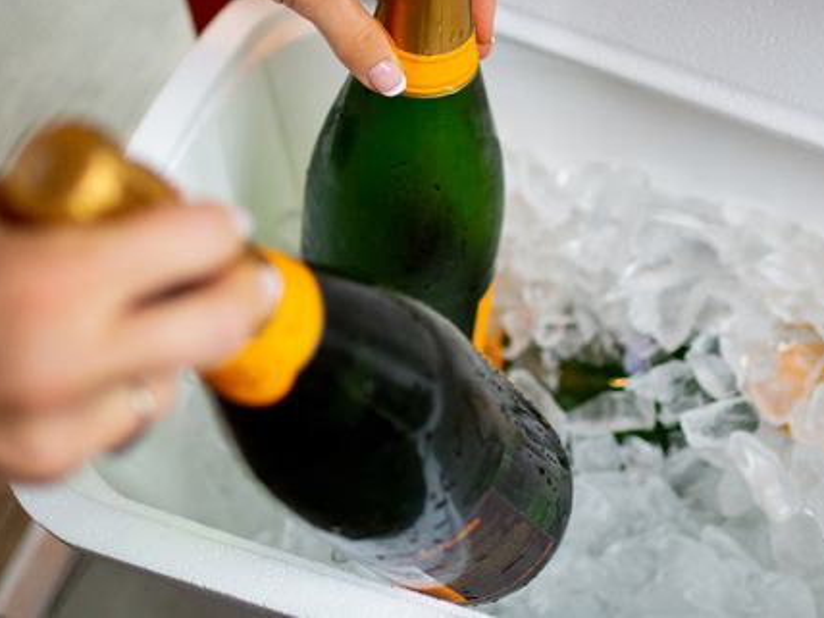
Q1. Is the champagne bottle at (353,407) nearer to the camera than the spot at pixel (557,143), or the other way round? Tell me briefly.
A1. That's the champagne bottle at (353,407).

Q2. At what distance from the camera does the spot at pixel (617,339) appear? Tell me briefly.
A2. 696 mm from the camera.

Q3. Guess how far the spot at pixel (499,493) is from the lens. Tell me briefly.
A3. The camera is 508 mm from the spot at pixel (499,493).

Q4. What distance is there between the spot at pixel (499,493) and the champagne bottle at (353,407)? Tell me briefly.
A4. 87 mm or so.

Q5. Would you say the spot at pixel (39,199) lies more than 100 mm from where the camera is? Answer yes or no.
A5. Yes.

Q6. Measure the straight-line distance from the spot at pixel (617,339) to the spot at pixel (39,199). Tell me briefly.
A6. They're about 428 mm apart.

